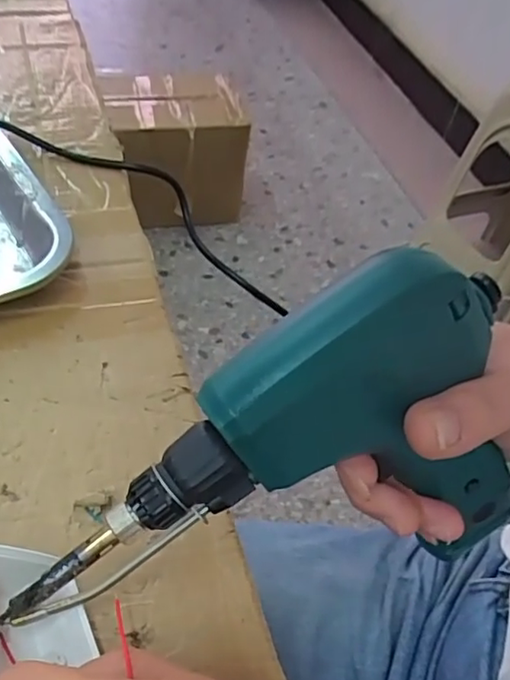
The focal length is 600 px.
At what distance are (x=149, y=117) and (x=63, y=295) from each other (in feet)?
4.75

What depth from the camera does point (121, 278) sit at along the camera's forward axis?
34.0 cm

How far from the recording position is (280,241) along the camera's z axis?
1871 millimetres

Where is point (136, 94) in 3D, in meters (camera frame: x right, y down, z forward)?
(-0.329, -0.605, 1.717)

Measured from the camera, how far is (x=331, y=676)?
1.163ft

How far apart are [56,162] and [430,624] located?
0.38 metres

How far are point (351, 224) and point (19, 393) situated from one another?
1.77 metres

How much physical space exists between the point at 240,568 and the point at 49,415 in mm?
113

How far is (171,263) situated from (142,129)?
1.062 feet

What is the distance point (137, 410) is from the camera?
27.4 cm

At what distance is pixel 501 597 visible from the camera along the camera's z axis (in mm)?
334

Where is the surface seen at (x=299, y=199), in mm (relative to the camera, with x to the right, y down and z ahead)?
(118, -404, 2082)

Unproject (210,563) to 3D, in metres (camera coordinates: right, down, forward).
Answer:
(-0.018, 0.089, 0.222)

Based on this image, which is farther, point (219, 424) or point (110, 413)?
point (110, 413)

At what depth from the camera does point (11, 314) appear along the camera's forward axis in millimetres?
306

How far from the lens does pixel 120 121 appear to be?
62.81 inches

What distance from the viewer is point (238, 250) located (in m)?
1.80

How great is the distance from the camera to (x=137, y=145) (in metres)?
1.62

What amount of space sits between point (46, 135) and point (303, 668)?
397 mm
